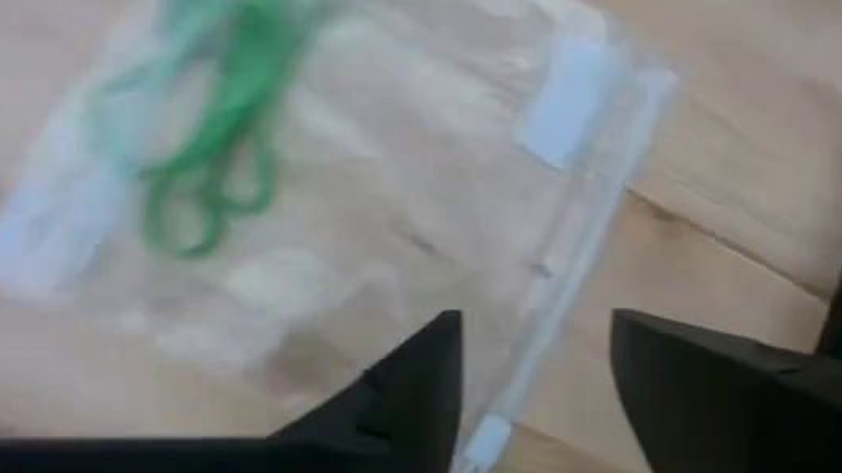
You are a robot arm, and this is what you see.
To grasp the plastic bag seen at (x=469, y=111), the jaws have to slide left.
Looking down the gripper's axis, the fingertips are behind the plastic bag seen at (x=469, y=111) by 7.5 centimeters.
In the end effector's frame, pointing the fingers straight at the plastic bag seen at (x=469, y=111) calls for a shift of 1.7 centimeters left and 3.6 centimeters up.
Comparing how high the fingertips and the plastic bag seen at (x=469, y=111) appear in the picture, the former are lower.
